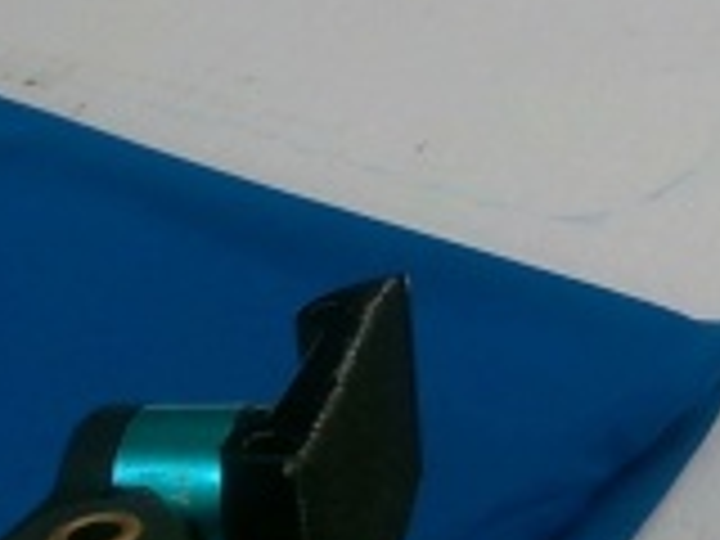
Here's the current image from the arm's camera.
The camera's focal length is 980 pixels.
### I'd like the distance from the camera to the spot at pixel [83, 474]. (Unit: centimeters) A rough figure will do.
It's roughly 9 centimeters from the lens.

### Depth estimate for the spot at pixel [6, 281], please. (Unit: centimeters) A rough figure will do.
Depth: 28 centimeters.

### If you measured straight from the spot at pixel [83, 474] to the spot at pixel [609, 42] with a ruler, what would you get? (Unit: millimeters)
It's about 245 millimeters.

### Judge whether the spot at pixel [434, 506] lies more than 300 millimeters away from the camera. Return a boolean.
False

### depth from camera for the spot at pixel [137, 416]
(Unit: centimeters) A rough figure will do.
It's 9 centimeters away.

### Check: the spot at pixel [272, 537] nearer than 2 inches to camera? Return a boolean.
False

